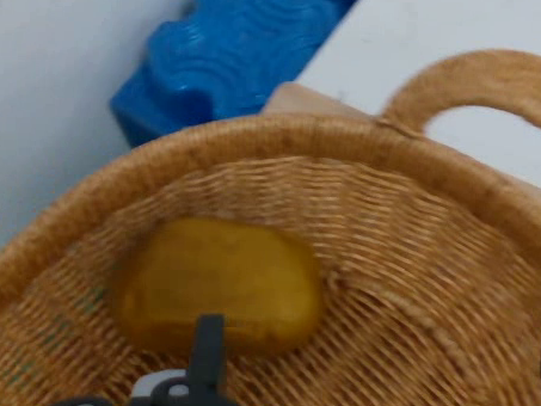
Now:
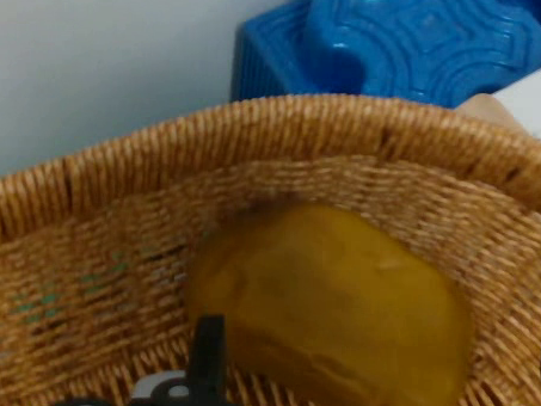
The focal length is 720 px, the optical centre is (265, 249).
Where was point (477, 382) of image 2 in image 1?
[352, 290]
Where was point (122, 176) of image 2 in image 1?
[26, 262]
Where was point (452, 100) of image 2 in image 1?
hidden
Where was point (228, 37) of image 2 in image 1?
[104, 117]
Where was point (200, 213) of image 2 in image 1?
[99, 262]
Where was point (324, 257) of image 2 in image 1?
[189, 253]
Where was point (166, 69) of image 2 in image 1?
[68, 164]
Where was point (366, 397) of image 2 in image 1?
[255, 331]
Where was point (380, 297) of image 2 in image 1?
[237, 262]
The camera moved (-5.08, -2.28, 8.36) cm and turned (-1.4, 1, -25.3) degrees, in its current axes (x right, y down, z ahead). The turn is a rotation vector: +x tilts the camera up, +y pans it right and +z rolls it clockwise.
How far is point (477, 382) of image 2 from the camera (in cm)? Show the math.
Same point in image 1: (352, 290)
Lens distortion: small
Without the rotation = (352, 290) rotated by (1.4, -1, 25.3) degrees = (318, 303)
Parallax in x = 318 - 477 = -159 px
Pixels from centre = 318 - 265 = 53 px
Depth = (focal length × move right - pixels from centre × move ahead) / parallax = (720 × (-5.08) - 53 × 8.36) / (-159) = (-3657.6 - 443.08) / (-159) = -4100.68 / (-159) = 25.8 cm
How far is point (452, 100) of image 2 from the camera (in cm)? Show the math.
Same point in image 1: hidden, so can't triangulate
Estimated depth ≈ 39.8 cm
